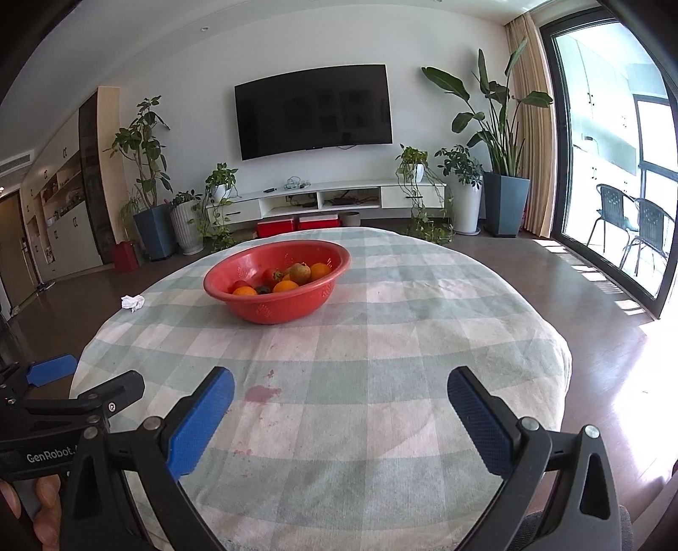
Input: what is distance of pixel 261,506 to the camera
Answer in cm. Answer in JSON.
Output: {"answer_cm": 12}
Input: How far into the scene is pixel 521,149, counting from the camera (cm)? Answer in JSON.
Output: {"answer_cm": 170}
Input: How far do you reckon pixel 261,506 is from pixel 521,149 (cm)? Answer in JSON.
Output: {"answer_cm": 278}
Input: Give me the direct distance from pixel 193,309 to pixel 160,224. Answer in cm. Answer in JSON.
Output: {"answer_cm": 237}
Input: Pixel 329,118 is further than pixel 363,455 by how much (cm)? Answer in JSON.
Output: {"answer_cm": 168}
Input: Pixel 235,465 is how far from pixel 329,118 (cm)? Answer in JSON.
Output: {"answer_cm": 233}
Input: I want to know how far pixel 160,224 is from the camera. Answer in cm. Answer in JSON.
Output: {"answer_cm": 203}
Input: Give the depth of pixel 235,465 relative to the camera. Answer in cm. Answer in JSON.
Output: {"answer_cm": 15}
